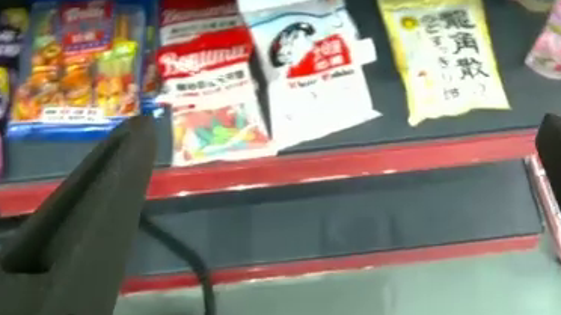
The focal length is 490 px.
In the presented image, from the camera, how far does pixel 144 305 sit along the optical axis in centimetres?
104.6

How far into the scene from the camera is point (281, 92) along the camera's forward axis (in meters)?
0.63

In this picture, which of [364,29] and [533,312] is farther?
[533,312]

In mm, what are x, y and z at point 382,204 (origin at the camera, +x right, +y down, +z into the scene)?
(207, 95, 1002)

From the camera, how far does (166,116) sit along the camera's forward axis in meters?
0.64

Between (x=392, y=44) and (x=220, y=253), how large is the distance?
539 millimetres

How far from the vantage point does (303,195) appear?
39.94 inches

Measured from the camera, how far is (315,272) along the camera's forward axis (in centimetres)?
102.2

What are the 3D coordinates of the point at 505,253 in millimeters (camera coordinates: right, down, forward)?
(490, 210, 1059)

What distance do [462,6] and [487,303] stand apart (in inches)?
25.61

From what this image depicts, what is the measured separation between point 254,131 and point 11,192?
306 millimetres

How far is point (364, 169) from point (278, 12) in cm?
23.4

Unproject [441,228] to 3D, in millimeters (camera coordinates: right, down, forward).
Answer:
(321, 142, 980)

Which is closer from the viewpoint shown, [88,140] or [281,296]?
[88,140]

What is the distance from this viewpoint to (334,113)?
24.57 inches

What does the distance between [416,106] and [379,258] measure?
0.45m

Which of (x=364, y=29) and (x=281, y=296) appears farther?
(x=281, y=296)

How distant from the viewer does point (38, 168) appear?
2.071 ft

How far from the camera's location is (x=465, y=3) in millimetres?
675

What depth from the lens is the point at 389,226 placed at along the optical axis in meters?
0.99

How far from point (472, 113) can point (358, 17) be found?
20.7 centimetres
